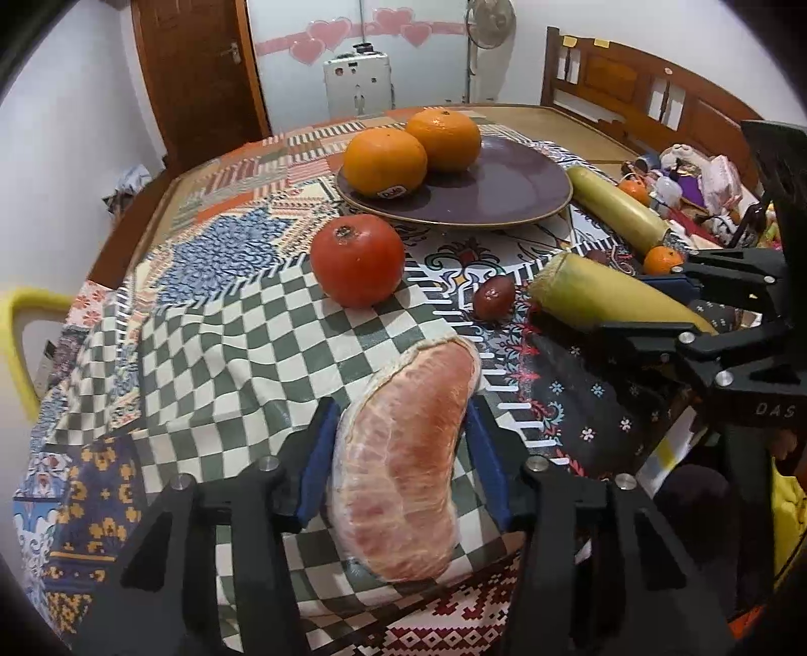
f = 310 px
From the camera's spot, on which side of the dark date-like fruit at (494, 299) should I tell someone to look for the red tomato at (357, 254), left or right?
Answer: left
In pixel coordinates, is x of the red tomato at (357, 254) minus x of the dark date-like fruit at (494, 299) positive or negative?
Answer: negative
